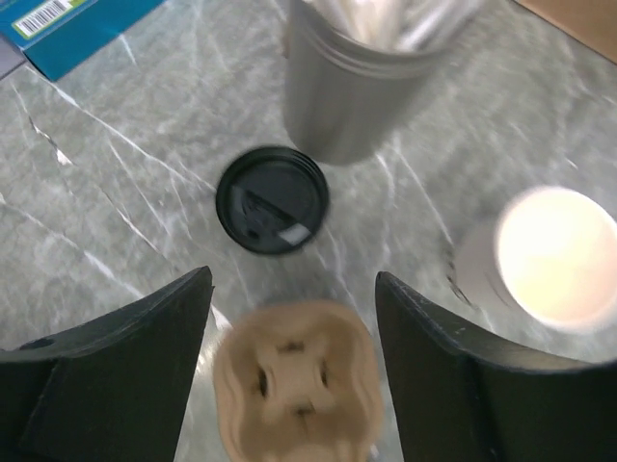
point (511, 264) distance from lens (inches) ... 9.1
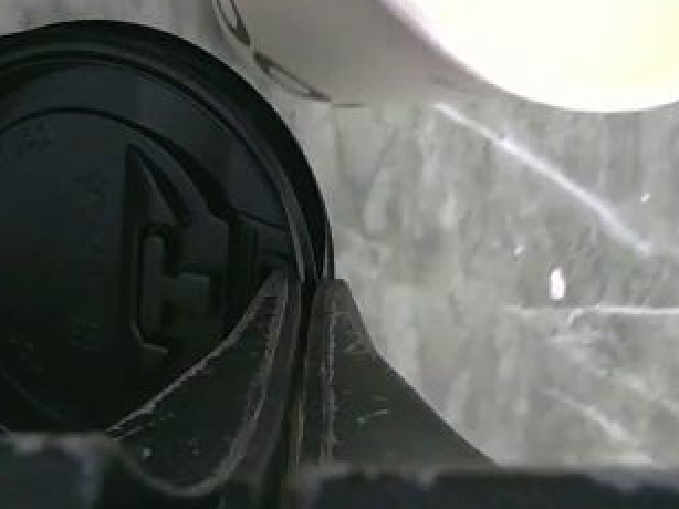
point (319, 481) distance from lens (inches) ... 1.4
